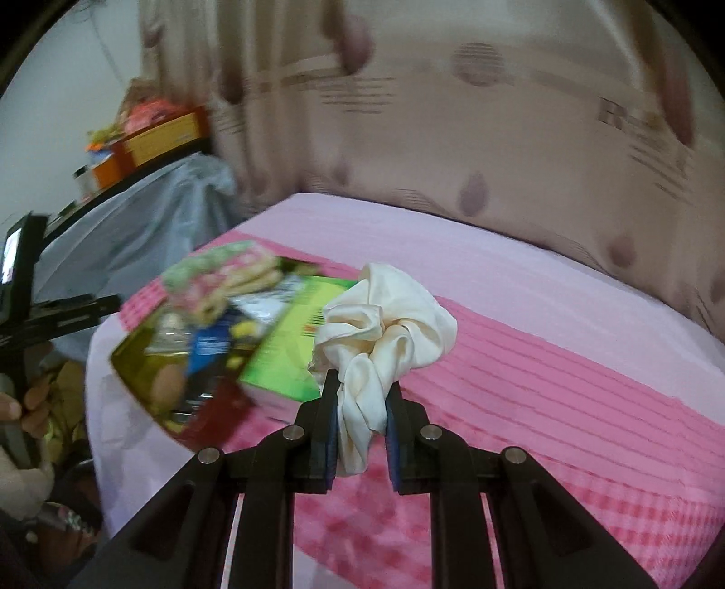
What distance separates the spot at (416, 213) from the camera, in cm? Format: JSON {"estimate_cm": 51.7}
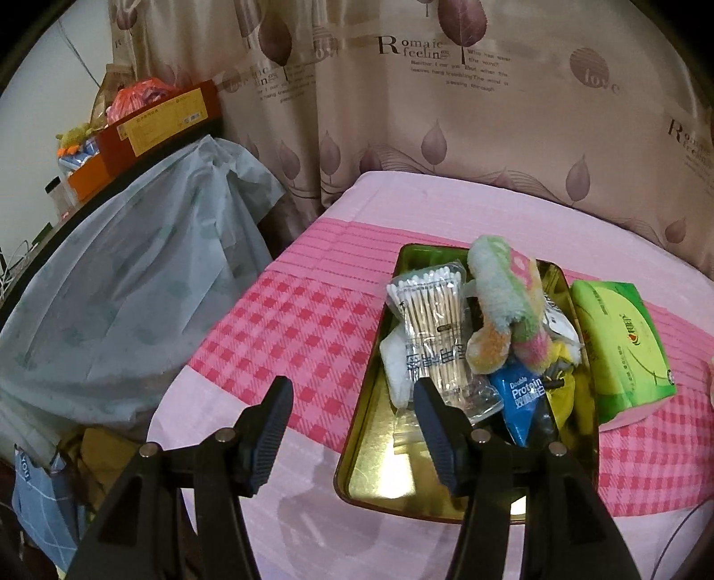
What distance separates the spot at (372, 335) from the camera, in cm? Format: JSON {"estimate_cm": 26.3}
